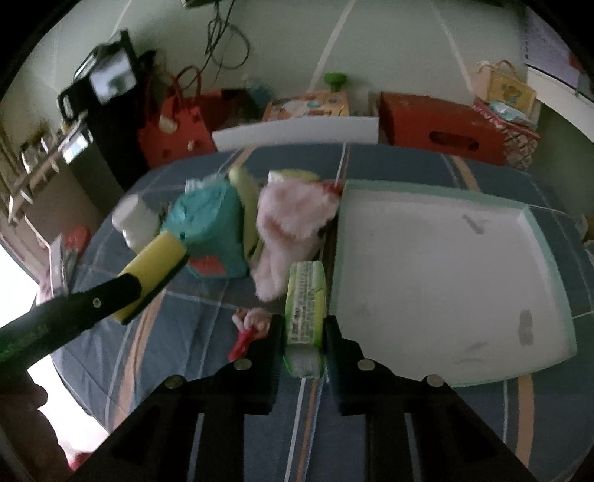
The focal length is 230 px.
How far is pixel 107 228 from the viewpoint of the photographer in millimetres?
375

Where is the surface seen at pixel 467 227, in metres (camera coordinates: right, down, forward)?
(0.215, -0.045, 0.235)

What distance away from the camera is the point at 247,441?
0.480 ft

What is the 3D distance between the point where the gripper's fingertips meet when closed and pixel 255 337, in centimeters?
7.7

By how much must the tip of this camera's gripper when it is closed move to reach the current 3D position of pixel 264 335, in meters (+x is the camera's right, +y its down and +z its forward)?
(-0.033, 0.028, 0.061)

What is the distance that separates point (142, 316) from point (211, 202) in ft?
0.583

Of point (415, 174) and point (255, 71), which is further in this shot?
point (255, 71)

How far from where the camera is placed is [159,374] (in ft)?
0.623

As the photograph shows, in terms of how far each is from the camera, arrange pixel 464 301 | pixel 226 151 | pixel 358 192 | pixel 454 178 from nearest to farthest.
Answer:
1. pixel 464 301
2. pixel 358 192
3. pixel 454 178
4. pixel 226 151

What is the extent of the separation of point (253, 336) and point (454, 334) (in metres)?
0.185

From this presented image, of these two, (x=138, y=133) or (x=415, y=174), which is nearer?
(x=415, y=174)

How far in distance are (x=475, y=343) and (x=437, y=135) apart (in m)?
0.483

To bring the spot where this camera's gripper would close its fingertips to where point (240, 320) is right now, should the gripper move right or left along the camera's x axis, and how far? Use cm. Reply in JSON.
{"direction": "left", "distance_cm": 5.7}

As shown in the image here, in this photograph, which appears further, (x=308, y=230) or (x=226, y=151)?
(x=226, y=151)

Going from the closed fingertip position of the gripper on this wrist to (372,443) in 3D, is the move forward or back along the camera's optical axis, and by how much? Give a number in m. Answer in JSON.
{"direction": "back", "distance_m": 0.086}

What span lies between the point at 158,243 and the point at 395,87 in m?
0.787

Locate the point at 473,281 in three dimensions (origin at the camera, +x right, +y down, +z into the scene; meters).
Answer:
(0.185, 0.021, 0.194)

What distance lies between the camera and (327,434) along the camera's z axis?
0.144 m

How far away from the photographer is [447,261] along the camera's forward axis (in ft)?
0.702

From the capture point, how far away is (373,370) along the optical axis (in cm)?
7.3

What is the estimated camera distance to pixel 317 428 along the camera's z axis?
0.148 metres

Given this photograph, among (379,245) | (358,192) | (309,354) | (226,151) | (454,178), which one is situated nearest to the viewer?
(309,354)

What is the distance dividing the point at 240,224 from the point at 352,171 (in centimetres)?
21.3

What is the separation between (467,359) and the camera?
0.502 feet

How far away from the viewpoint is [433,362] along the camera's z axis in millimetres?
161

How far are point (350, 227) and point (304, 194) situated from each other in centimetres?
8.2

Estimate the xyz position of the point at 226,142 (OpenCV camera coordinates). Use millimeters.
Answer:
(-190, -302, 502)
